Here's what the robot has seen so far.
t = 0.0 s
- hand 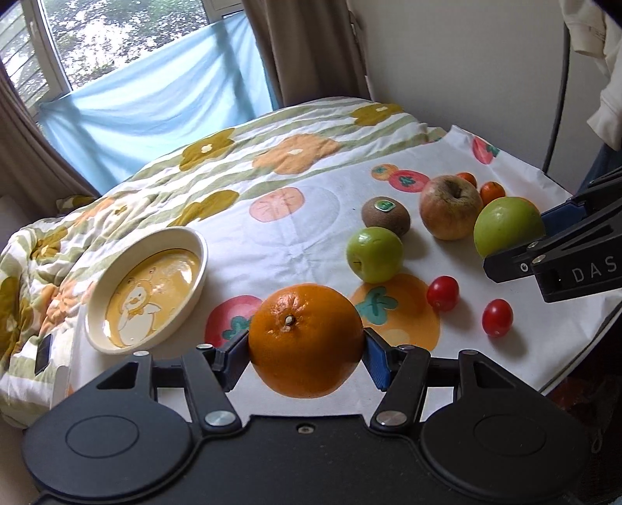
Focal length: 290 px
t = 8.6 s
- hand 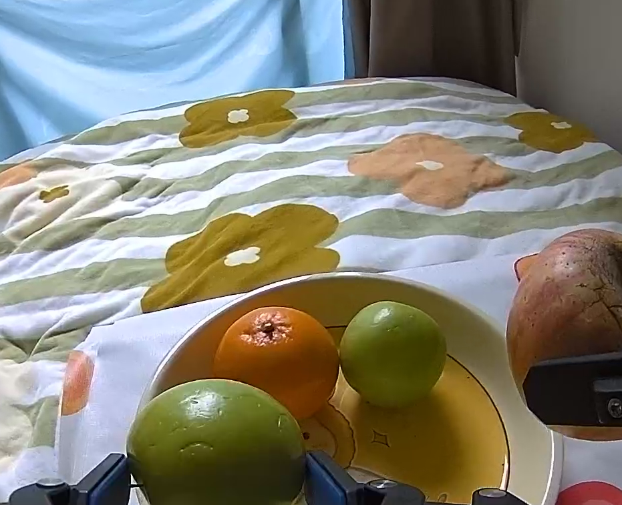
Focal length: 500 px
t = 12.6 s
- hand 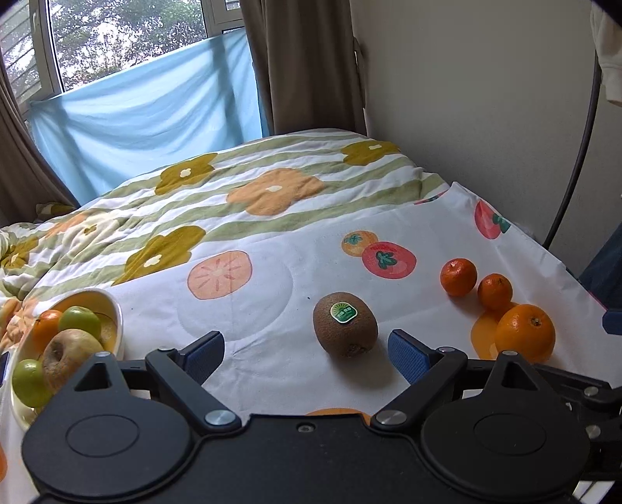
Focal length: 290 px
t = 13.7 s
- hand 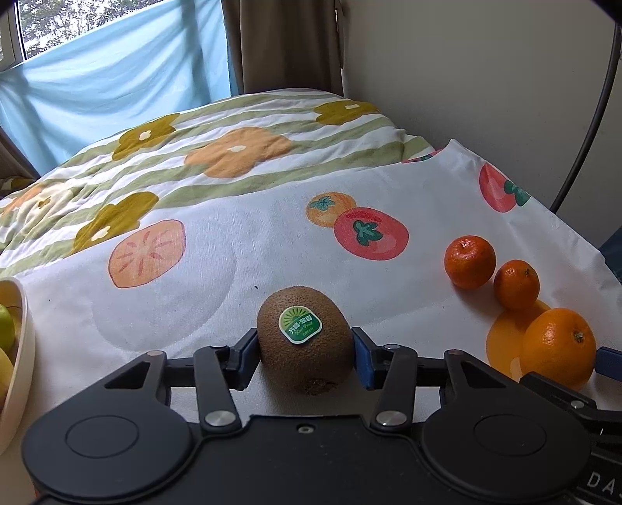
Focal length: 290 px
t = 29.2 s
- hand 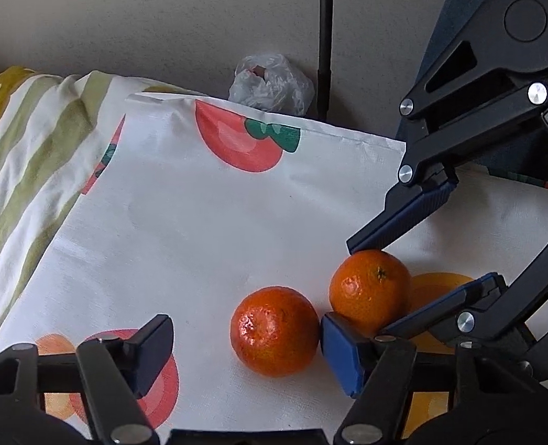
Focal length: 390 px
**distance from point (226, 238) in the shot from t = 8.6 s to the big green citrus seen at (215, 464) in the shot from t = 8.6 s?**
62.1cm

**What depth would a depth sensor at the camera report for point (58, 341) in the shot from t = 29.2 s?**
18.3cm

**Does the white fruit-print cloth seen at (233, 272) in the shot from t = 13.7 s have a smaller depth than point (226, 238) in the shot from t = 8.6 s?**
yes

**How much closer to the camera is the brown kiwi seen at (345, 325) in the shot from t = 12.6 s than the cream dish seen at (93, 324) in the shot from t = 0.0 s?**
8.4cm

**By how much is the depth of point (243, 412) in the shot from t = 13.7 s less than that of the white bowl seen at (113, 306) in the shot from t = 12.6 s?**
12.1cm

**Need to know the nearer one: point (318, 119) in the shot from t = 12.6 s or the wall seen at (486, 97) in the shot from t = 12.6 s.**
the wall seen at (486, 97) in the shot from t = 12.6 s

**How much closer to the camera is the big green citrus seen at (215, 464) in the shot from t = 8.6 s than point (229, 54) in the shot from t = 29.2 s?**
62.2cm

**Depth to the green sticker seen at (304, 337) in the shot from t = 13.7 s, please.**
12.7cm

